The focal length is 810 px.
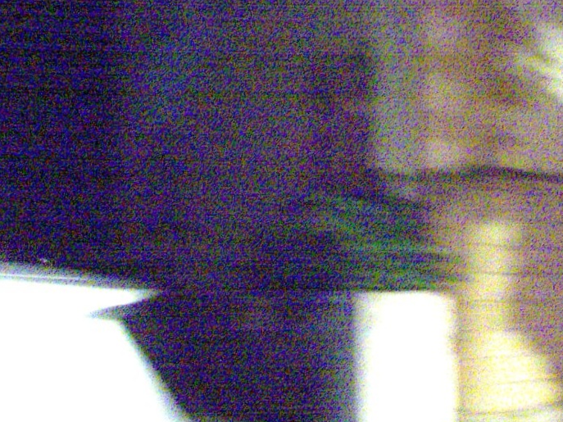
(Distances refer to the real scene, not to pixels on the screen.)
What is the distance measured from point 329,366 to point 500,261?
2.02 metres

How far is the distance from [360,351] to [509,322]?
155cm

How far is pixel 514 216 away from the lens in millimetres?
8037

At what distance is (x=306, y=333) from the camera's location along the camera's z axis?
8676 millimetres

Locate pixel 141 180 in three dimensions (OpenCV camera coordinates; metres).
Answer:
(-2.56, -0.51, 15.95)

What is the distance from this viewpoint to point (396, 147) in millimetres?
9053

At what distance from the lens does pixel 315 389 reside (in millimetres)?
8614

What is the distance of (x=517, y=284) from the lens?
26.2ft

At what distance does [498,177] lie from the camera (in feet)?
25.9

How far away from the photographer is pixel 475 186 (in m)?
7.91

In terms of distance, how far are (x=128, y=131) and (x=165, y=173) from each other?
1.86 metres

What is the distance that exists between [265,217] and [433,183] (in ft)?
12.3

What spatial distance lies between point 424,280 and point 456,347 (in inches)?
40.0

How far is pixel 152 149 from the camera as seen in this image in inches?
626

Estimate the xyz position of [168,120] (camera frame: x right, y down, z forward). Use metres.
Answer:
(-1.89, -1.47, 14.76)

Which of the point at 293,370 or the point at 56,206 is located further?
the point at 56,206

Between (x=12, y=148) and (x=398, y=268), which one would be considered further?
(x=12, y=148)

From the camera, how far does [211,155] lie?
13.2 metres

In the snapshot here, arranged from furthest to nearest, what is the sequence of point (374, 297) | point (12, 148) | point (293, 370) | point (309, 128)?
point (12, 148)
point (309, 128)
point (293, 370)
point (374, 297)

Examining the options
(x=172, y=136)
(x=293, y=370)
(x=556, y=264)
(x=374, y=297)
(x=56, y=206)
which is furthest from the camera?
(x=56, y=206)

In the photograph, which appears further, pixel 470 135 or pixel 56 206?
pixel 56 206

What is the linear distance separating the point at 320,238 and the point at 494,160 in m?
2.09

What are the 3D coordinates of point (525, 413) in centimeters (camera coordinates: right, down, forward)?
(246, 195, 783)
